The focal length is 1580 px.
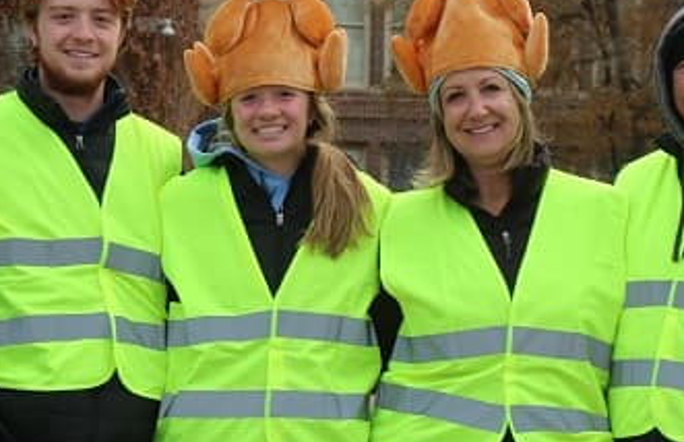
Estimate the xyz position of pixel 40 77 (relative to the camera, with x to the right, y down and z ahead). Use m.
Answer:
(-0.78, -0.37, 4.10)

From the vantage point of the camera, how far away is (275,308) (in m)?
3.82

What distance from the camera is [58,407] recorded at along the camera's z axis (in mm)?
3820

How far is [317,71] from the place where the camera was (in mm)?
4054

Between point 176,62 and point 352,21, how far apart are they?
16.2 m

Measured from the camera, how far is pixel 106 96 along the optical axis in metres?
4.17

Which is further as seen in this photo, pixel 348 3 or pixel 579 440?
pixel 348 3

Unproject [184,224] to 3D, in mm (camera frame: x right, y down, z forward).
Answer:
(-396, 8, 3979)

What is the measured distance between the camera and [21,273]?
154 inches

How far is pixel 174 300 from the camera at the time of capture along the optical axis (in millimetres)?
3996

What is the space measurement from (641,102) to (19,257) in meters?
23.4

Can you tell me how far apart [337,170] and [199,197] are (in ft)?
1.17

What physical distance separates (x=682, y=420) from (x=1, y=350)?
1647mm

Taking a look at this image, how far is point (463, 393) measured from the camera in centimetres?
373

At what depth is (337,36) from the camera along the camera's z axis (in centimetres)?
409

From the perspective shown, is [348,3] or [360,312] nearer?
[360,312]

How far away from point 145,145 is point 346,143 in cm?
3281

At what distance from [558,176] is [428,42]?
0.47m

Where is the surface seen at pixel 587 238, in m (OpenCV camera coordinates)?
(0.60, 0.04, 3.86)

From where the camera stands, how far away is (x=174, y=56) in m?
20.8

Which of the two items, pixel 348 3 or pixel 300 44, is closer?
pixel 300 44
